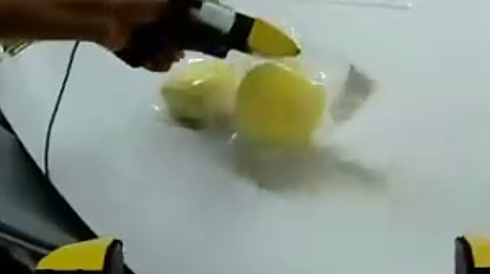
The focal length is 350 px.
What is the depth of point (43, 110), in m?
0.551
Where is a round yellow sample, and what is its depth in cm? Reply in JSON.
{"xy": [278, 113], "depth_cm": 32.0}
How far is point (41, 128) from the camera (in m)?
0.496
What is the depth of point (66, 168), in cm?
38.9
